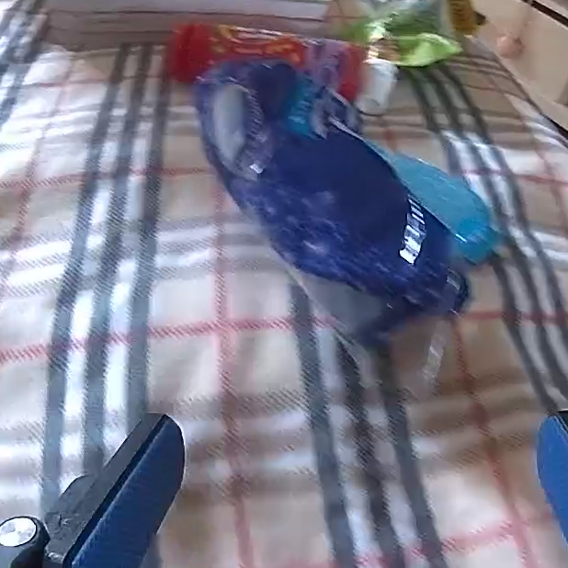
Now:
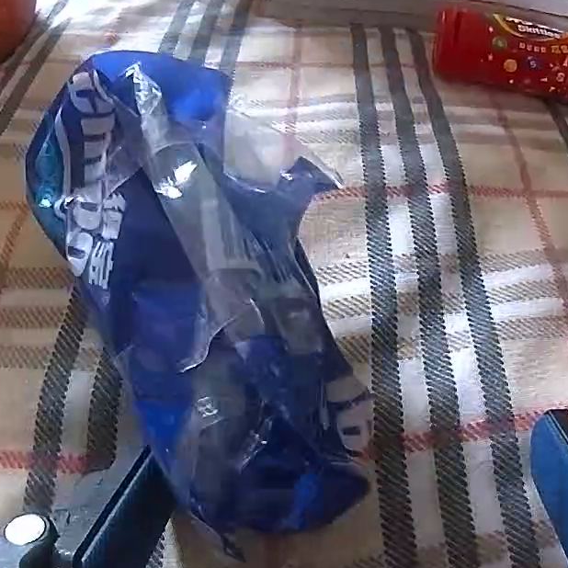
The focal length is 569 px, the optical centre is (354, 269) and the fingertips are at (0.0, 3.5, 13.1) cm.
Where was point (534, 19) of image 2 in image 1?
[264, 26]
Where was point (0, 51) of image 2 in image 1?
out of view
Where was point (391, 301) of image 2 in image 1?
[81, 255]
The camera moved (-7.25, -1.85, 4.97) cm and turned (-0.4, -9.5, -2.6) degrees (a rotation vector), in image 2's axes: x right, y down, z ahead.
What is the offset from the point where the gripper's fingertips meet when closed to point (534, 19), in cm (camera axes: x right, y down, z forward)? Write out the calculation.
Same point in image 1: (264, 26)
Lens distortion: too large to triangulate
Estimated depth: about 24.1 cm
Right of the camera: about 8.5 cm
Down from the camera: about -11.8 cm
Offset = (right, down, depth) - fingertips = (8.5, -11.8, 24.1) - (0.0, 3.5, 13.1) = (8.5, -15.3, 11.0) cm
Would the fingertips close on that exact spot? no
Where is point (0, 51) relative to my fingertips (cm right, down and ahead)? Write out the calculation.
Same point in image 1: out of view, so can't triangulate
Estimated depth: about 19.1 cm
Right of the camera: about -14.8 cm
Down from the camera: about -9.1 cm
Offset = (right, down, depth) - fingertips = (-14.8, -9.1, 19.1) - (0.0, 3.5, 13.1) = (-14.8, -12.6, 6.0) cm
Would the fingertips close on that exact spot? no
